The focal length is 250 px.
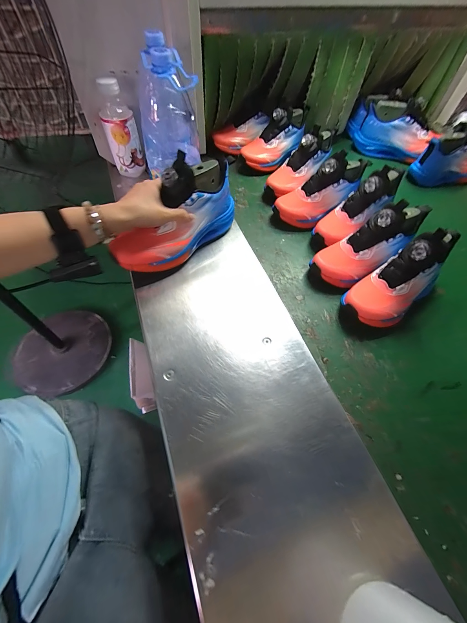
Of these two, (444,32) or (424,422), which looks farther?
(444,32)

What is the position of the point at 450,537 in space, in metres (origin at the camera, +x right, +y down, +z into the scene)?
(0.263, 0.274, 0.307)

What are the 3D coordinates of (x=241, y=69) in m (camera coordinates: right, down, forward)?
(0.019, -0.579, 0.608)

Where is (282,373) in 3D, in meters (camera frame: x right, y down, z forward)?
(0.072, 0.092, 0.376)

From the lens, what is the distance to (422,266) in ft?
1.378

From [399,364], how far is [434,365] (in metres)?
0.066

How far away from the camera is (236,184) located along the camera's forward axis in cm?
67.8

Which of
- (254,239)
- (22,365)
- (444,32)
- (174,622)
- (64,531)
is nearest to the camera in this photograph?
(64,531)

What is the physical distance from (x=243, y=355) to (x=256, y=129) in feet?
2.204

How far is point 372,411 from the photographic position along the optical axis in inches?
14.83

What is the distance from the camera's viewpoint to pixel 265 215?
62.3 cm

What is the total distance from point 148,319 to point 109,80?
0.474m

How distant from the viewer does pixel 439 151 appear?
65.4 cm

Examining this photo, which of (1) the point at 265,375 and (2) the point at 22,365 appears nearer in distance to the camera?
(1) the point at 265,375

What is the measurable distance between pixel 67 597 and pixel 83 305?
113.7cm

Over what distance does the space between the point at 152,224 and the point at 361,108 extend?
807 mm

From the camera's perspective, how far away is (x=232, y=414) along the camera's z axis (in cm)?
34.0

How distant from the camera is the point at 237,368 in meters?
0.381

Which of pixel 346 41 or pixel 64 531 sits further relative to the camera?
pixel 346 41

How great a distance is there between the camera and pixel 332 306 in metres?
0.480

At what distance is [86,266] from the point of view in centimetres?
39.5

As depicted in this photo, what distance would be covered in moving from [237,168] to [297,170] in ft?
0.573

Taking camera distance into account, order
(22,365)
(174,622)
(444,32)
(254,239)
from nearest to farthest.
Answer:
(174,622) → (254,239) → (444,32) → (22,365)
